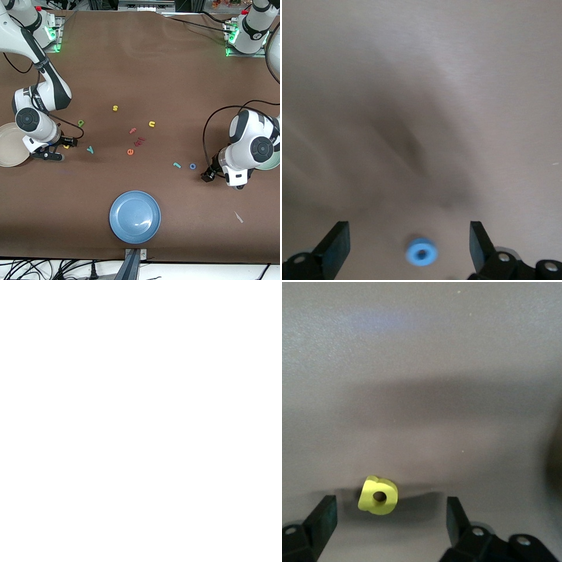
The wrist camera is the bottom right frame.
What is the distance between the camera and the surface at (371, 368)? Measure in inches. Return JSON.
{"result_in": 5.5}
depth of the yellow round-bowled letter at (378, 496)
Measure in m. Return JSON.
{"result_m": 0.158}
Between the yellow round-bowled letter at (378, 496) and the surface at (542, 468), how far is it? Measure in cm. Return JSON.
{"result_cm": 11.7}
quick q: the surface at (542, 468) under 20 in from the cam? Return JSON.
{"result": true}
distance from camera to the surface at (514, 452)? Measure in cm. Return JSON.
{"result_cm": 15.8}
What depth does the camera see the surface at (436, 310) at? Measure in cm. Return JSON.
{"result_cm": 13.5}
